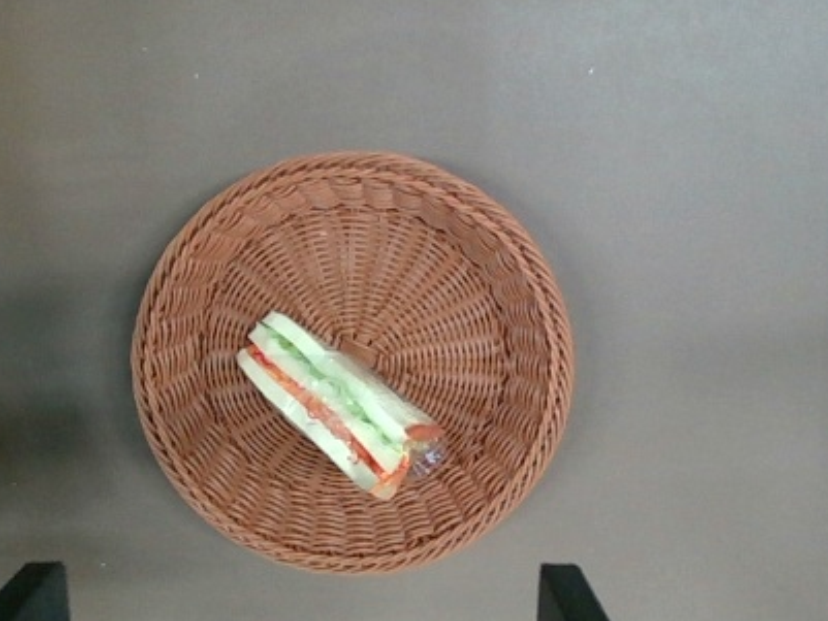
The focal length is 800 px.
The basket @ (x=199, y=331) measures 29 centimetres across.
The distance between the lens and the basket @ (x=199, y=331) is 57 centimetres.
